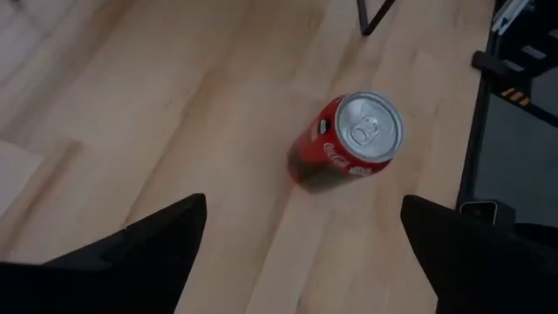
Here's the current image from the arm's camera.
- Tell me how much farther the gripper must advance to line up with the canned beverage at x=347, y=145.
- ~0.091 m
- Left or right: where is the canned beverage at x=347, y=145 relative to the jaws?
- Right
